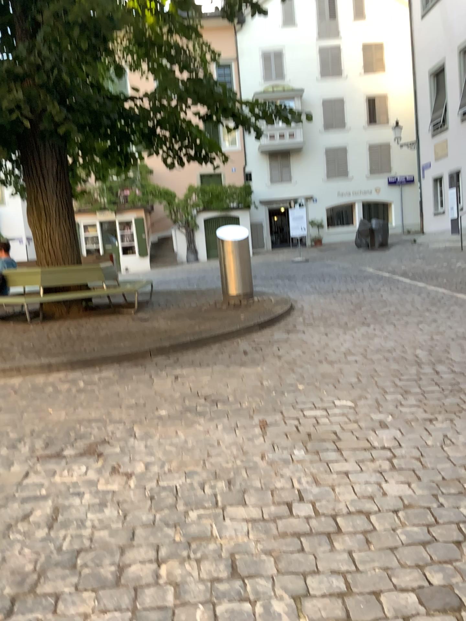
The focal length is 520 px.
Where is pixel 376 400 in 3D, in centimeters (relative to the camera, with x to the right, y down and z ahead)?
(99, 66, 354)

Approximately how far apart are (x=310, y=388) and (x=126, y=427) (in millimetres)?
1377

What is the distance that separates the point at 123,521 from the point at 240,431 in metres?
1.02

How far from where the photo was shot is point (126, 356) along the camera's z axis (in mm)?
4730

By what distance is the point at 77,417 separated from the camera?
3.41 meters

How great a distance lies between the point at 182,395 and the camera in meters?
3.76

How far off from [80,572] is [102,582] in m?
0.11

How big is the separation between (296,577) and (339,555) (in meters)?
0.21

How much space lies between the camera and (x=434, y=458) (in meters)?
2.71

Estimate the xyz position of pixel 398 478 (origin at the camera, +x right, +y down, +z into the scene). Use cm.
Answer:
(81, 85, 252)

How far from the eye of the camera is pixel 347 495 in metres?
2.39

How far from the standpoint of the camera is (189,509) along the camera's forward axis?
231 cm

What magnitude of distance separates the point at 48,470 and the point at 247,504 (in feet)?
3.61

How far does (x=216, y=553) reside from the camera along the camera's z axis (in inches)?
79.7

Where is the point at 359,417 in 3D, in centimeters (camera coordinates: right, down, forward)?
(80, 72, 326)

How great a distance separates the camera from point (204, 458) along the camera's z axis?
278cm

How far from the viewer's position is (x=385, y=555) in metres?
1.98
